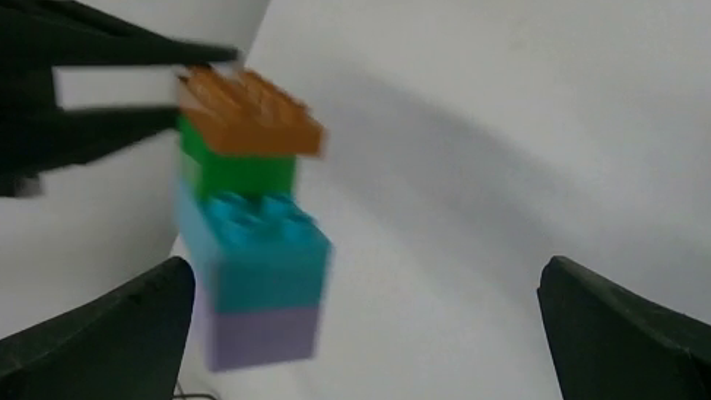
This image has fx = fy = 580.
(1) How far are the gripper fingertips from the purple brick seen at x=267, y=337, in inches?
Solution: 1.5
(2) How far are the gripper fingertips from the green brick seen at x=212, y=174, in inches?
Solution: 2.2
